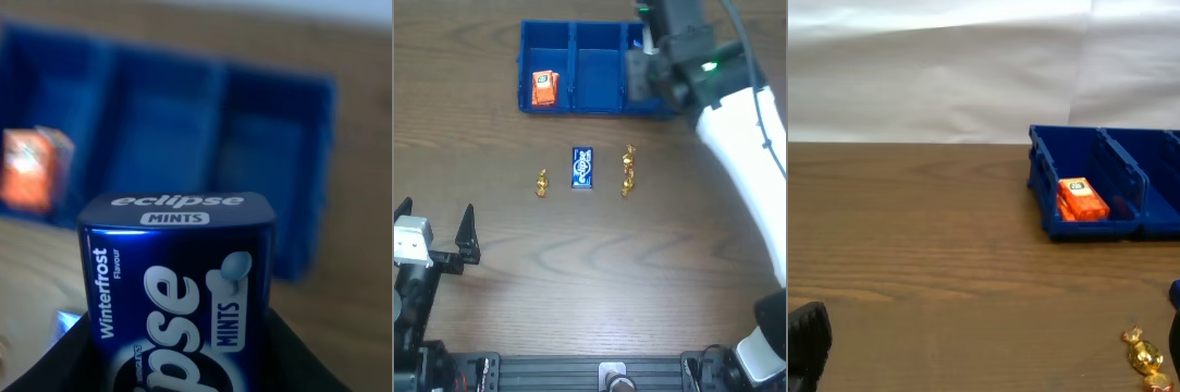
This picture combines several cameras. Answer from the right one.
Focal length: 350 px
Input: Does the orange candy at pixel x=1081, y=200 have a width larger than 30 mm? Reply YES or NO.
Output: YES
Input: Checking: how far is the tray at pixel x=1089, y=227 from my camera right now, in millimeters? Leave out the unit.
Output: 381
